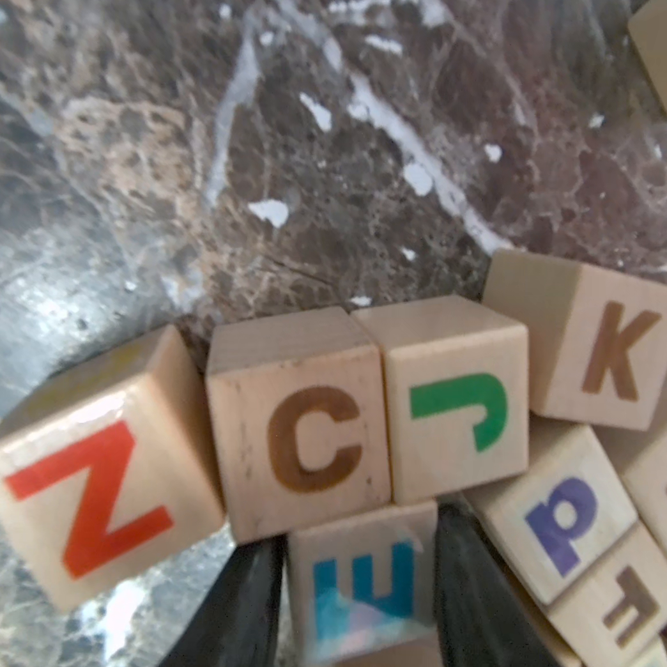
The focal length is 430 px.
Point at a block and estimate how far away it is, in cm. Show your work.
Pixel: (294, 369)
Endpoints: (215, 437), (384, 407)
Apparent span = √((384 - 215)² + (437 - 407)²) = 172 px
True span ≈ 2.9 cm
Depth = focal length × true span / apparent span = 430 × 2.9 / 172 = 7.2 cm
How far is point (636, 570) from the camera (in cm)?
10.0
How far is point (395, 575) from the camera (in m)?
0.083
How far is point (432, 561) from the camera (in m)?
0.085
